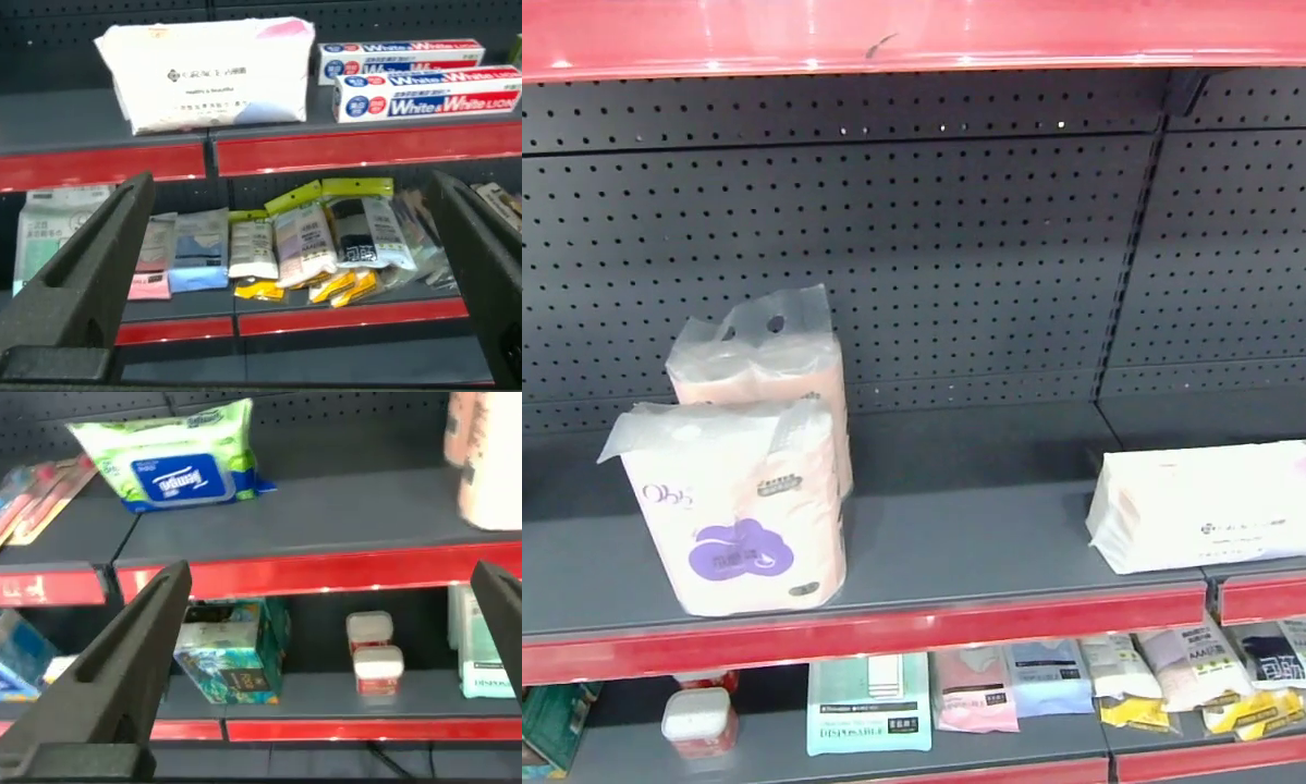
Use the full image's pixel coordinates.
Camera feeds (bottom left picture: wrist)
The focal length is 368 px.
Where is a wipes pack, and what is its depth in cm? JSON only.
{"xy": [172, 453], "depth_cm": 38.6}
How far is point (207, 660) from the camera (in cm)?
57.4
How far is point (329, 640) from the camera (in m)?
0.768
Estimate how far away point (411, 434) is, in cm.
50.0
